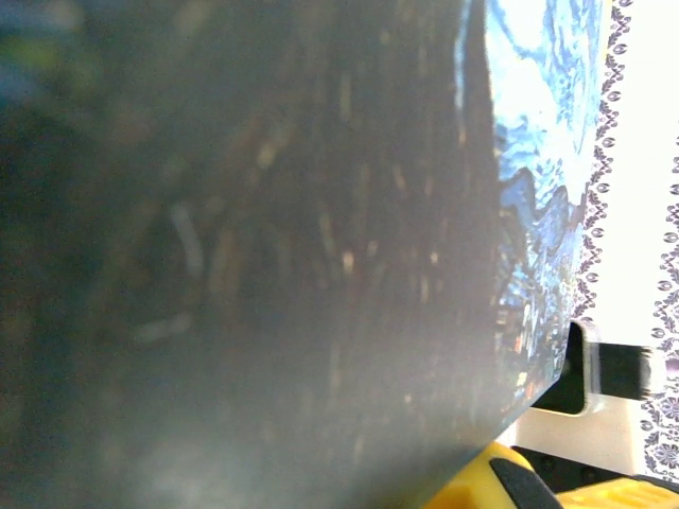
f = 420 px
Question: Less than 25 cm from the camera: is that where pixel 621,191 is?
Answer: No

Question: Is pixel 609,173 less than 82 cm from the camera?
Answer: Yes

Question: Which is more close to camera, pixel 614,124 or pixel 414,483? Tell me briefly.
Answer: Pixel 414,483 is nearer.

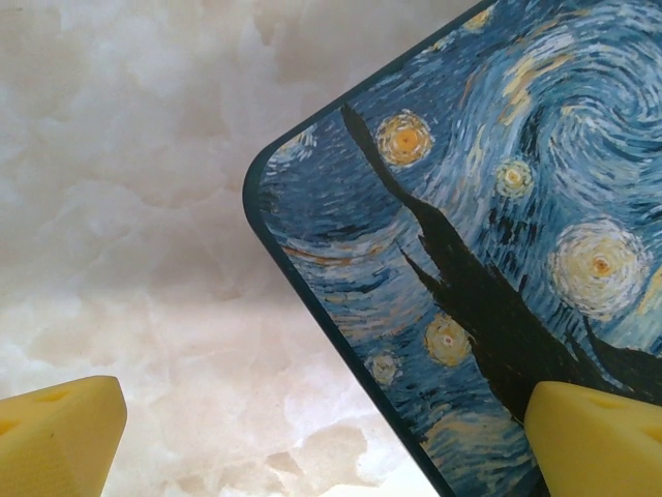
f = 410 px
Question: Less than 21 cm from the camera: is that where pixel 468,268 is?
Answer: Yes

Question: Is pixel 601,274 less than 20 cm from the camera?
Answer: Yes

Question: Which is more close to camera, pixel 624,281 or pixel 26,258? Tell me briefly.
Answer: Pixel 624,281 is nearer.

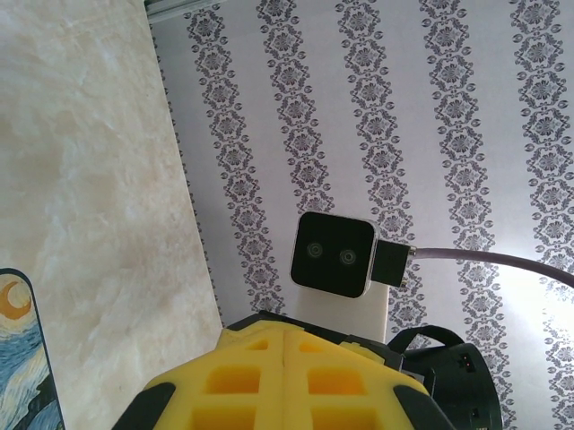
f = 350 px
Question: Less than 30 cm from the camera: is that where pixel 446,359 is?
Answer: Yes

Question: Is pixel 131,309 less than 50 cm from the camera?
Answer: Yes

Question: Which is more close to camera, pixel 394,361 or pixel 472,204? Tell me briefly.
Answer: Pixel 394,361 is nearer.

